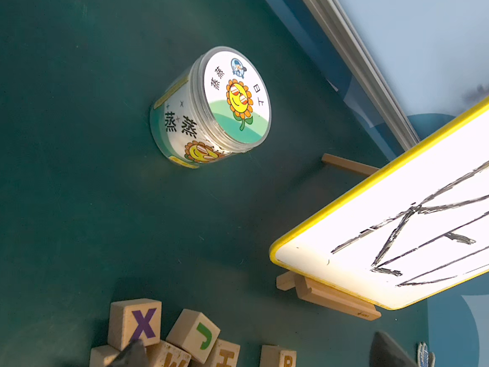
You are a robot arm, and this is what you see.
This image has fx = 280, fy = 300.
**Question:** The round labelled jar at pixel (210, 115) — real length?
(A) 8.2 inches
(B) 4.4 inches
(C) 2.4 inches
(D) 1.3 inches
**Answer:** B

